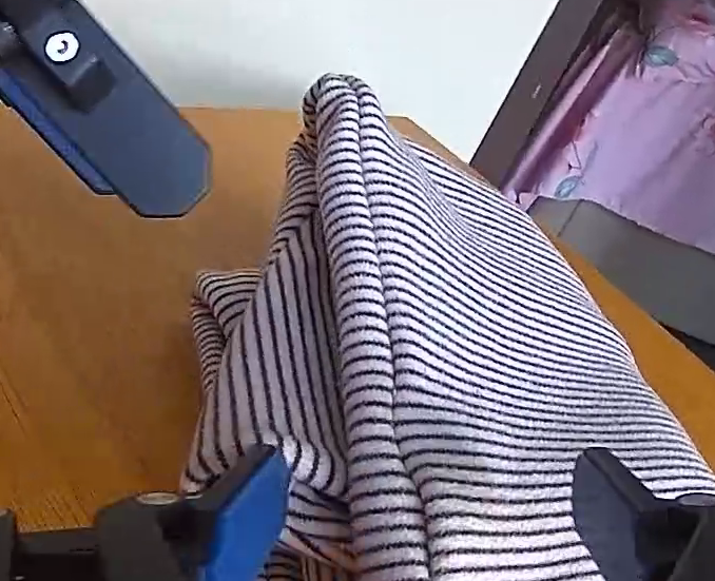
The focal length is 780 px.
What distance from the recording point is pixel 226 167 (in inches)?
15.99

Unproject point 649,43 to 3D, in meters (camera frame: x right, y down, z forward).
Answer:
(0.492, -0.423, 1.229)

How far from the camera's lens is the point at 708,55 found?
4.002 ft

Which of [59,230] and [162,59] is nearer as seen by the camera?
[59,230]

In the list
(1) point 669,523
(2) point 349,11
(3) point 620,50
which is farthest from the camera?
(3) point 620,50

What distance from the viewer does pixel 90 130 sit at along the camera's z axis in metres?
0.13

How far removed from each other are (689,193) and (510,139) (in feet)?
2.79

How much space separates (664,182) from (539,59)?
2.812 feet

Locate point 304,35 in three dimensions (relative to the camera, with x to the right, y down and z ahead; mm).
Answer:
(-43, -195, 581)

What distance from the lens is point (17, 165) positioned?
33.2cm

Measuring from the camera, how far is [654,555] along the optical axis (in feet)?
0.30

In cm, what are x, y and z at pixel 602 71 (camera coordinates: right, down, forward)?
(42.6, -38.7, 129.7)

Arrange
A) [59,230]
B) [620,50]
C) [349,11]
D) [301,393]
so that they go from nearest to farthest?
1. [301,393]
2. [59,230]
3. [349,11]
4. [620,50]

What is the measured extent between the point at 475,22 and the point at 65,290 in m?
0.41

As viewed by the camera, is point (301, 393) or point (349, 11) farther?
point (349, 11)

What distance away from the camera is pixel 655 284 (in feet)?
5.01

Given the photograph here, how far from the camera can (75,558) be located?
82mm

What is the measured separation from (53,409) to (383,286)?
0.434ft

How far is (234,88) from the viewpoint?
1.981ft

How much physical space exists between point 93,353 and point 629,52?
4.011 feet

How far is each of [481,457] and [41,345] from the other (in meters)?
0.17

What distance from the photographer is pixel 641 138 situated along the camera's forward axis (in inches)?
51.96

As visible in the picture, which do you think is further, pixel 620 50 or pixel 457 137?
pixel 620 50
